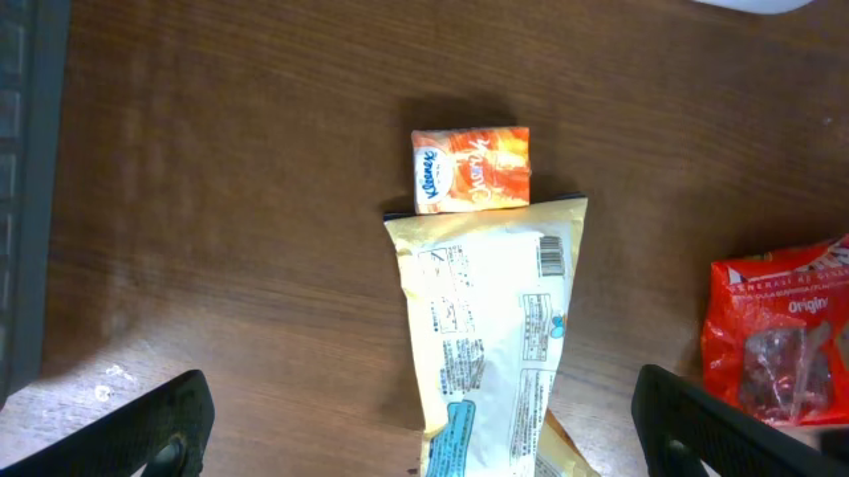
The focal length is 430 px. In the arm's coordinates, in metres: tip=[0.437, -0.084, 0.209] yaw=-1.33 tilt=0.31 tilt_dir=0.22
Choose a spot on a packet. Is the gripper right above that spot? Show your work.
Packet: at (472, 167)
Spot straight below the gripper: (422, 250)
Gap right in the image ≈ 0.031 m
Gap up in the image ≈ 0.053 m
Image right, in the arm's axes = (cos(yaw), sin(yaw)) = (cos(-1.33), sin(-1.33)) = (0.238, -0.971)
Image up, in the arm's axes = (-sin(yaw), cos(yaw)) = (0.971, 0.238)
Move = gap right × image right + gap up × image up = 0.031 × (0.238, -0.971) + 0.053 × (0.971, 0.238) = (0.059, -0.017) m
Goal = tip + move = (0.437, -0.084) + (0.059, -0.017) = (0.496, -0.101) m
Length of the move = √(0.059² + (-0.017)²) = 0.061 m
Lined up (within 0.02 m)? 0.061 ≥ 0.02, so no
